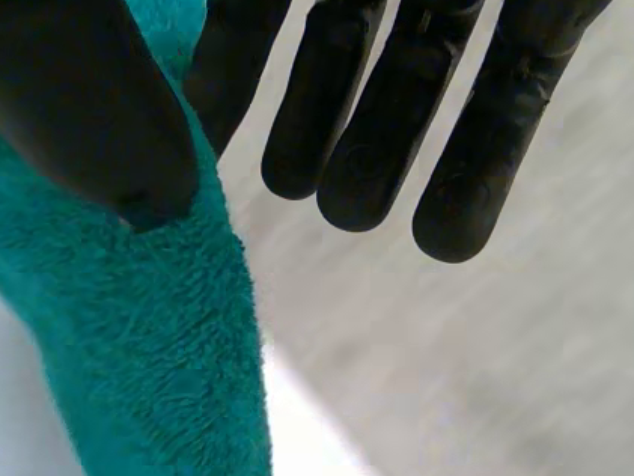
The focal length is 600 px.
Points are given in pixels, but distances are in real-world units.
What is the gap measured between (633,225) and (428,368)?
0.740 feet

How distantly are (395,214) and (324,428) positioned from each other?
24.5 centimetres

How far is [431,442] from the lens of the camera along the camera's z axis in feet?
1.978

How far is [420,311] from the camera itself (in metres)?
0.606

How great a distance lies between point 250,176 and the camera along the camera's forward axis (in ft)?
2.265

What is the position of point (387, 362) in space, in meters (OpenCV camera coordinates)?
(0.072, 0.129, 0.621)

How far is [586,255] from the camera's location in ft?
1.778

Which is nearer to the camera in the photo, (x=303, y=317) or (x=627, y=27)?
(x=627, y=27)

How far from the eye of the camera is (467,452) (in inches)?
23.13

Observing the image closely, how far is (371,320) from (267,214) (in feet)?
0.552

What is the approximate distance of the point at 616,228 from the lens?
0.531 metres

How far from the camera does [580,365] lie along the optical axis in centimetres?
54.4

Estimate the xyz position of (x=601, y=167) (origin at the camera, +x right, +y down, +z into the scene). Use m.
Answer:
(0.247, -0.061, 0.536)

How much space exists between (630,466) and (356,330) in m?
0.271

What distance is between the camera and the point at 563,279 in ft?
1.803

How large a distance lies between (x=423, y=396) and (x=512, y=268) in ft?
0.509

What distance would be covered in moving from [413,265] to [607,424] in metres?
0.219

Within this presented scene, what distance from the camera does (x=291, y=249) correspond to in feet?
2.194

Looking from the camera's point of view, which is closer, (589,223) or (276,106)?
(589,223)

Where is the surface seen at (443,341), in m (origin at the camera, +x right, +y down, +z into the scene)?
(0.124, 0.102, 0.596)

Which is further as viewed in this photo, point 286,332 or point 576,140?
point 286,332
